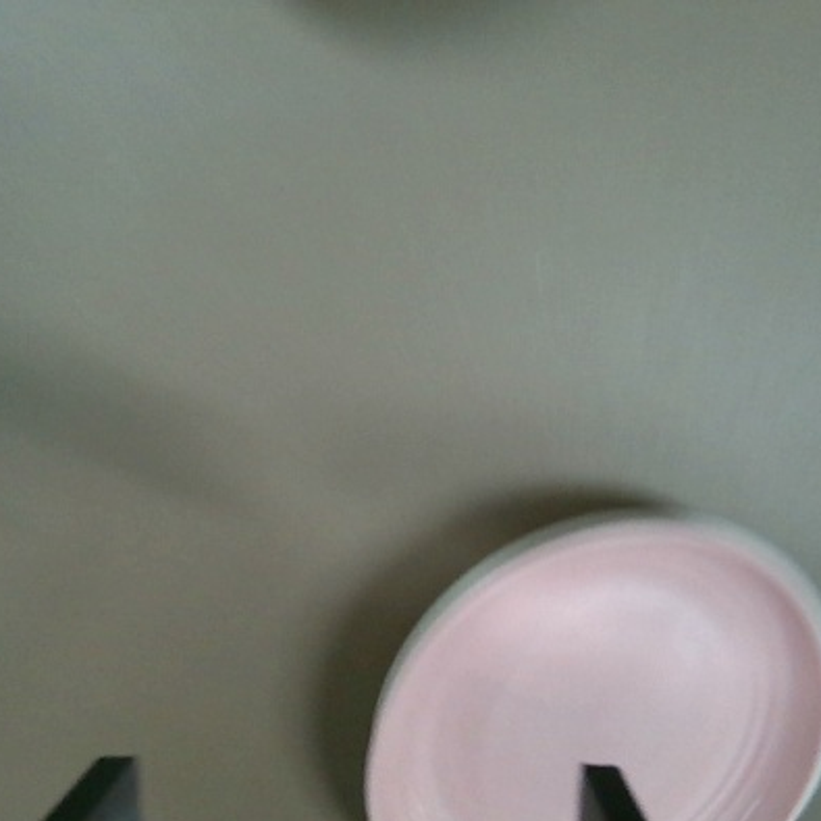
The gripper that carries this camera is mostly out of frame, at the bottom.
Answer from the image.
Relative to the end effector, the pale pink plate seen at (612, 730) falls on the right.
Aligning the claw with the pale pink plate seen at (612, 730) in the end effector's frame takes 0.09 m right and 0.04 m down.
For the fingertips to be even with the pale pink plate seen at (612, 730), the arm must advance 0.17 m.
